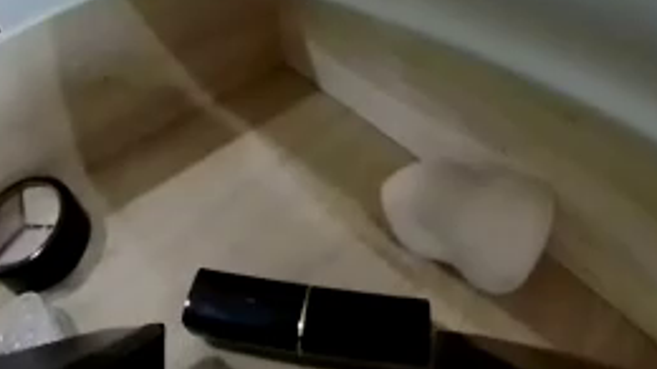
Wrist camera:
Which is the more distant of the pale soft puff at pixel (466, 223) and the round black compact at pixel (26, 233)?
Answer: the round black compact
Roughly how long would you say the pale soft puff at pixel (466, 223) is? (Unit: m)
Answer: 0.056 metres
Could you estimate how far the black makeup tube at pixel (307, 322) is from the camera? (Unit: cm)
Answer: 11.0 centimetres
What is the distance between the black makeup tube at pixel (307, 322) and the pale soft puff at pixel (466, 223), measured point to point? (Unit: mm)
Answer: 59 millimetres
